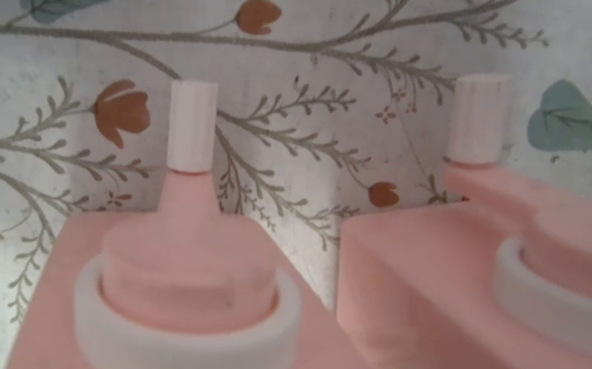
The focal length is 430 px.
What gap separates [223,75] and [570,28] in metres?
0.094

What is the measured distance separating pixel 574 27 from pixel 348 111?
0.205 ft

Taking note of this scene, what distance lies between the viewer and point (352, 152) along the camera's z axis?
132 millimetres

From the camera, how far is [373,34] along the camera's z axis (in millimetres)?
126

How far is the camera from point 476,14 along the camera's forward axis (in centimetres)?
13.3

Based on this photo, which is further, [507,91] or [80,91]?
[507,91]

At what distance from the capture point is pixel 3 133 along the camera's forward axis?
10.0 centimetres

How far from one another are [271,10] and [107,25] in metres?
0.042

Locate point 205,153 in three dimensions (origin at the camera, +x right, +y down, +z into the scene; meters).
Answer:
(-0.025, -0.008, 0.114)

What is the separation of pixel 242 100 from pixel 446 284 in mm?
64

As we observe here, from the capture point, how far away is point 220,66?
11.4cm

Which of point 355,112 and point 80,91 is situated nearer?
point 80,91

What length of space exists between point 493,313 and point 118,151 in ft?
0.296

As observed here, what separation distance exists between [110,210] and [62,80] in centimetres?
3.5

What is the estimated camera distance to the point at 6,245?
10.6cm

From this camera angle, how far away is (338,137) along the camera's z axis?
0.426 feet

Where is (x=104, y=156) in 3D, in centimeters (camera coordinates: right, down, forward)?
(-5.2, -0.8, 11.0)

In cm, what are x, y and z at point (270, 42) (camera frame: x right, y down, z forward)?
(-0.8, -3.5, 11.7)

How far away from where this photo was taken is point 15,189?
0.340ft

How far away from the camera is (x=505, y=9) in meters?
0.136
